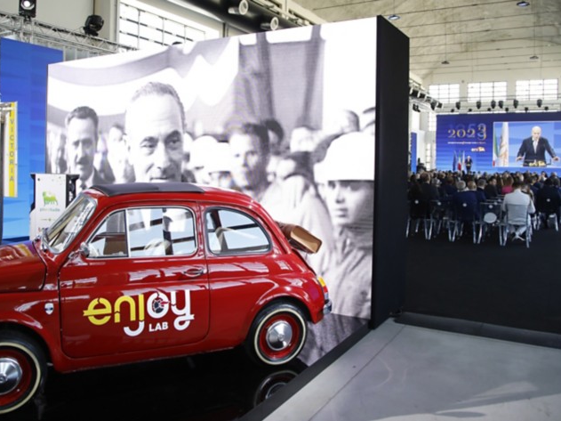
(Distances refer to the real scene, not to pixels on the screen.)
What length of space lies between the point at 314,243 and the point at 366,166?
3.46 feet

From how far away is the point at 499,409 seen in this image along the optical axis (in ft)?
11.2

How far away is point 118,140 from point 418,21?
20.1 metres

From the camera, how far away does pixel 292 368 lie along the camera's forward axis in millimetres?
3620

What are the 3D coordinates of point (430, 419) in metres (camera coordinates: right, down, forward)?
(0.90, 1.26, 3.22)

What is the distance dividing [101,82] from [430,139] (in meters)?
30.7

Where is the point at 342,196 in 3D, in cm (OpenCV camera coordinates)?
(58, -13, 500)

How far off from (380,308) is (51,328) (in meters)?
3.03

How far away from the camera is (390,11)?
21.4m

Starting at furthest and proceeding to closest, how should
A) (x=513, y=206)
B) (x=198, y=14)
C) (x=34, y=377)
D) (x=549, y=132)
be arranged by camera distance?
(x=549, y=132) → (x=198, y=14) → (x=513, y=206) → (x=34, y=377)

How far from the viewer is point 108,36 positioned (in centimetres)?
1329

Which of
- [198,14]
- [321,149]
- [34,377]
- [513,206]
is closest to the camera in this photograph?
[34,377]

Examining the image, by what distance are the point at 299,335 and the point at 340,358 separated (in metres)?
0.61

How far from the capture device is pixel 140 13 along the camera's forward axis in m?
15.1

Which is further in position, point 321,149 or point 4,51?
point 4,51

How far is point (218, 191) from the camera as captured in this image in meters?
3.64

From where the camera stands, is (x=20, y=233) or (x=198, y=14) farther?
(x=198, y=14)

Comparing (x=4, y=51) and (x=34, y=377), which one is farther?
(x=4, y=51)

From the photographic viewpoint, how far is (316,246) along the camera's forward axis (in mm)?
4266

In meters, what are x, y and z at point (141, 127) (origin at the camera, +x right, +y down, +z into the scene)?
(-1.66, -0.99, 6.29)

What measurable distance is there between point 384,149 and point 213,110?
1907mm

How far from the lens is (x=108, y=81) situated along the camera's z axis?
6708 mm

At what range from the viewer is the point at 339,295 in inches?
200
